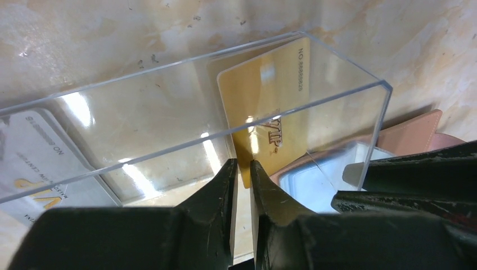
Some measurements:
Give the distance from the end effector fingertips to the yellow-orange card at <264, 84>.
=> 51 mm
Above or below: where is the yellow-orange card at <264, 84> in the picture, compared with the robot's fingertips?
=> above
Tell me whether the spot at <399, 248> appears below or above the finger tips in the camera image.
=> below
